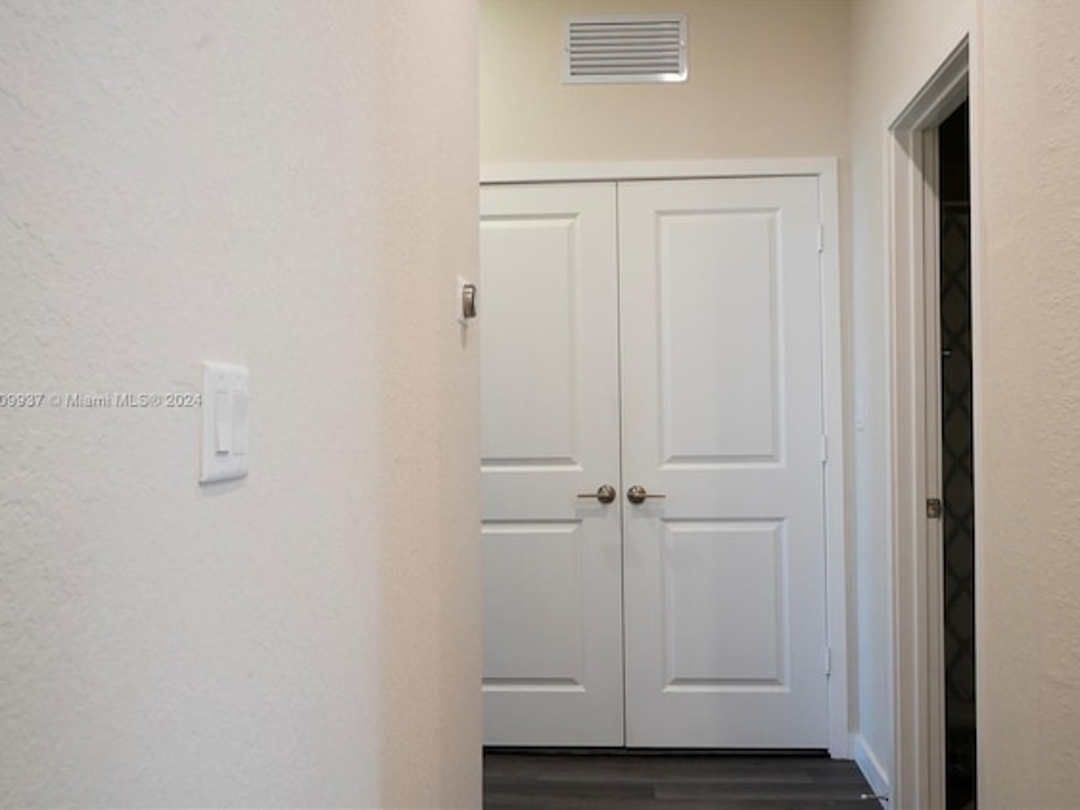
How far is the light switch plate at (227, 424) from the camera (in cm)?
62.4
